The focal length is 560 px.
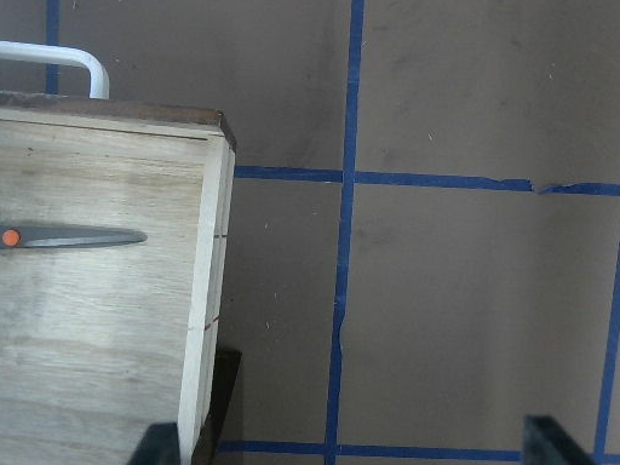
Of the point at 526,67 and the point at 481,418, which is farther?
the point at 481,418

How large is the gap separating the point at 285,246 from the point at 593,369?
0.948 ft

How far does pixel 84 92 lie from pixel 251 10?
150mm

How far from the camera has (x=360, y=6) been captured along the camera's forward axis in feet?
1.469

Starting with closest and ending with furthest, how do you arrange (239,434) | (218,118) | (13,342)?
1. (218,118)
2. (13,342)
3. (239,434)

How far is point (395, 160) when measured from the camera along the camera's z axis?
464 millimetres

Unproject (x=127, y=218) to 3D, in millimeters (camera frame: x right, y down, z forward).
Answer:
(-116, -9, 356)

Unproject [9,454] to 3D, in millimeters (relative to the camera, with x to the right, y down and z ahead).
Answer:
(-189, 140, 351)

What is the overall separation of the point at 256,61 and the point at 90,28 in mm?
135

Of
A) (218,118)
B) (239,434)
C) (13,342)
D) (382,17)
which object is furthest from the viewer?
(239,434)

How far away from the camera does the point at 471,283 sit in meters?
0.479

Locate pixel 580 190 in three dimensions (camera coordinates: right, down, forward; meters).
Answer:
(0.226, -0.035, 0.471)

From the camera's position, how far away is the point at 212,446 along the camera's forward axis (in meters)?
0.323

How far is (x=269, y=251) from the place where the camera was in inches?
18.54

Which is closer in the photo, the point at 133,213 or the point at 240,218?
the point at 133,213

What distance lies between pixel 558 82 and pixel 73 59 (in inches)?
14.46

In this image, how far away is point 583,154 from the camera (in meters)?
0.467

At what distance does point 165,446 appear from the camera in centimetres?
13.3

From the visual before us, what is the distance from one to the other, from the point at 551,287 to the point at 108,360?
35.8 cm

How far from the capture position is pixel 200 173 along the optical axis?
0.353m

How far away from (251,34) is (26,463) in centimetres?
34.5

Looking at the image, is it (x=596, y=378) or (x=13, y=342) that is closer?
(x=13, y=342)

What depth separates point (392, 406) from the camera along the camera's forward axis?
490 mm
